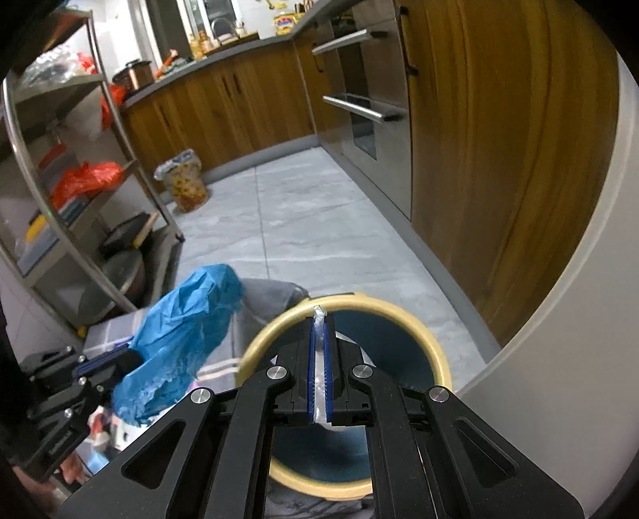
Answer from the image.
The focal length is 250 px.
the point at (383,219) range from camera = 84 cm
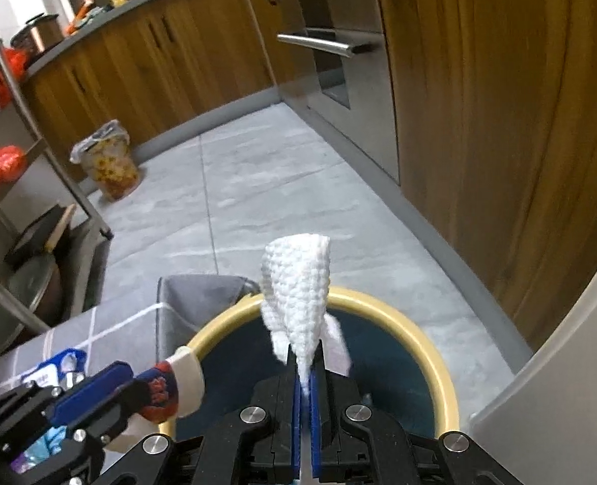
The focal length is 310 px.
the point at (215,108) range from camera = 138 cm
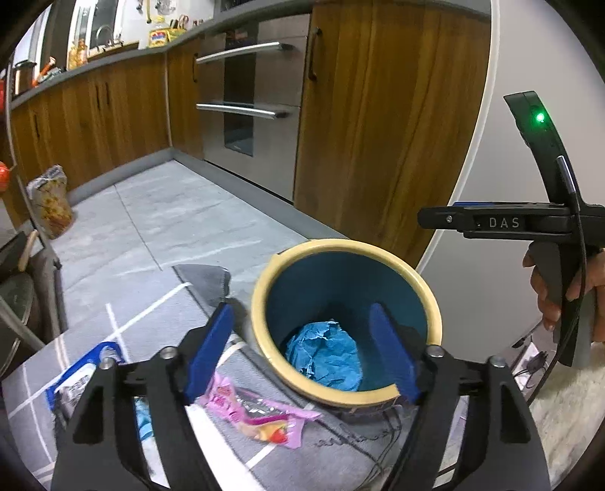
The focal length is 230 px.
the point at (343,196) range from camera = 60 cm
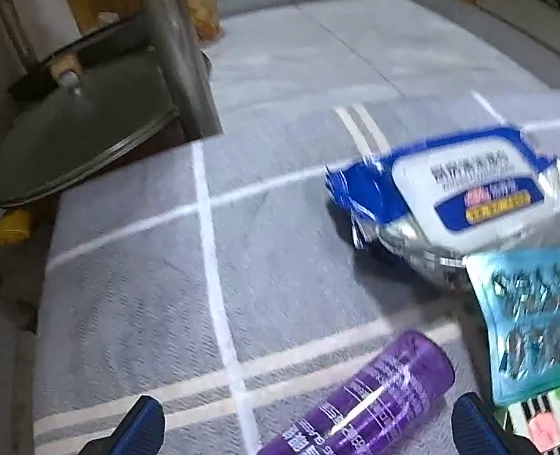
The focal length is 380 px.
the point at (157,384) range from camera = 17 cm
